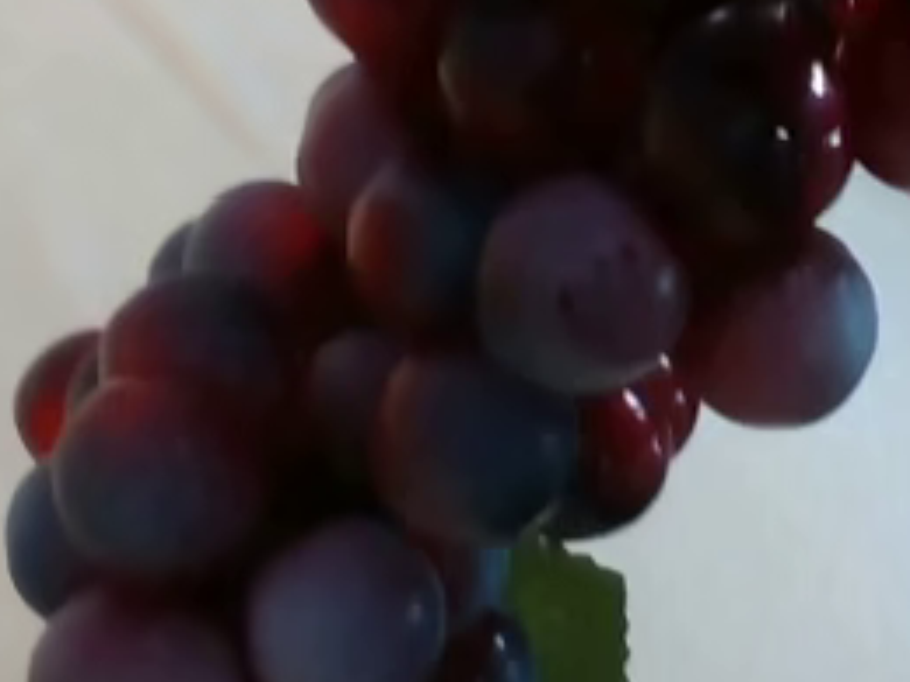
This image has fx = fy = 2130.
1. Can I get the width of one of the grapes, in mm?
17 mm
